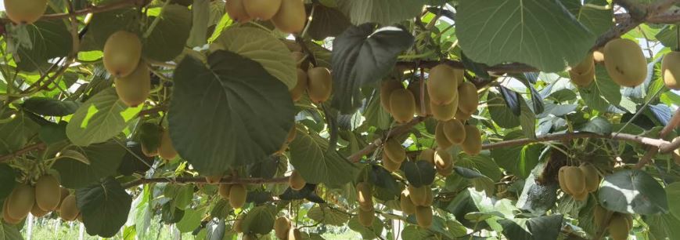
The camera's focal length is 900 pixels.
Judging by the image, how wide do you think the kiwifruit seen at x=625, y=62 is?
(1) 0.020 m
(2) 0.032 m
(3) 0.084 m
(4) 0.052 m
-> 4
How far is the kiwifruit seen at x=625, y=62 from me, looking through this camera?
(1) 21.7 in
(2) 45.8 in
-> 2
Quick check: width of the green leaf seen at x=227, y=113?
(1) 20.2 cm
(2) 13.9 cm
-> 2
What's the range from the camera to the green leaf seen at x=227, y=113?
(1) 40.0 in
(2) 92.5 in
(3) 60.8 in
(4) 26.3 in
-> 1
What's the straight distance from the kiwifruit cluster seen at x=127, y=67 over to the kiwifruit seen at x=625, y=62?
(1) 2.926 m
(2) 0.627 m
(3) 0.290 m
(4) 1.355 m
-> 2
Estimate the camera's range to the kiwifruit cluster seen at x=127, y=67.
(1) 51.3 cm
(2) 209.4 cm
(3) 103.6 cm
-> 3
